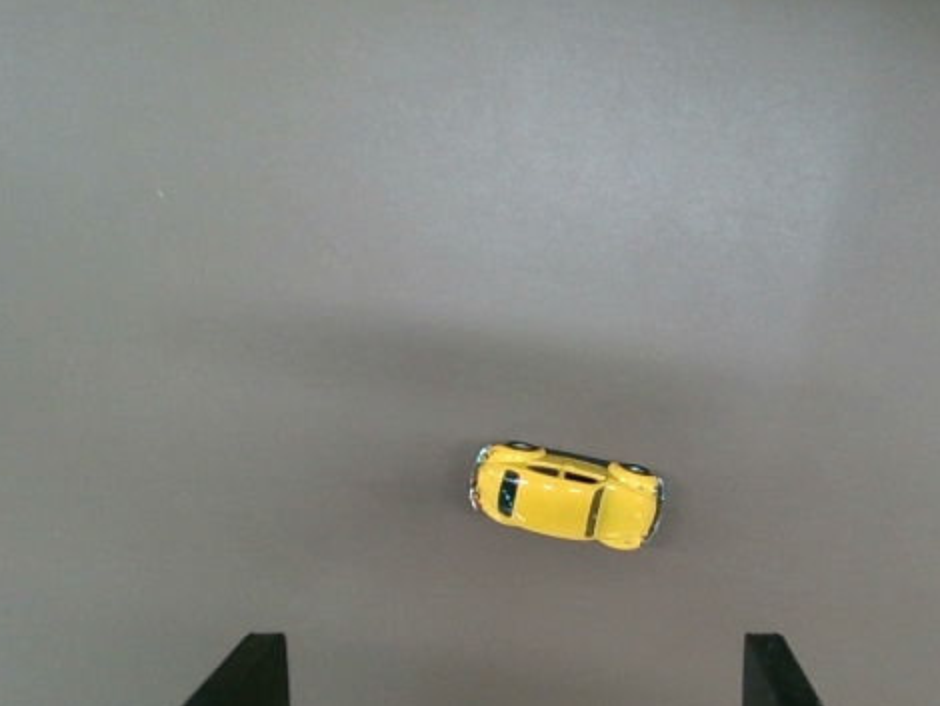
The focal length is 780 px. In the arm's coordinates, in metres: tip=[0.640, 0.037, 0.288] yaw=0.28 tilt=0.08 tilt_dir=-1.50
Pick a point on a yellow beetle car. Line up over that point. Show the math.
Yellow beetle car: pixel (565, 497)
Going straight down, the gripper lands at: (557, 378)
Offset right in the image ≈ 0.004 m
Offset up in the image ≈ -0.058 m
Image right, in the arm's axes = (cos(yaw), sin(yaw)) = (cos(0.28), sin(0.28)) = (0.961, 0.276)
Image up, in the arm's axes = (-sin(yaw), cos(yaw)) = (-0.276, 0.961)
Move = offset right × image right + offset up × image up = 0.004 × (0.961, 0.276) + (-0.058) × (-0.276, 0.961) = (0.020, -0.055) m
Target = tip + move = (0.640, 0.037) + (0.020, -0.055) = (0.660, -0.018) m
Length of the move = √(0.020² + (-0.055)²) = 0.059 m
Already lined up (within 0.02 m)? 0.059 ≥ 0.02, so no
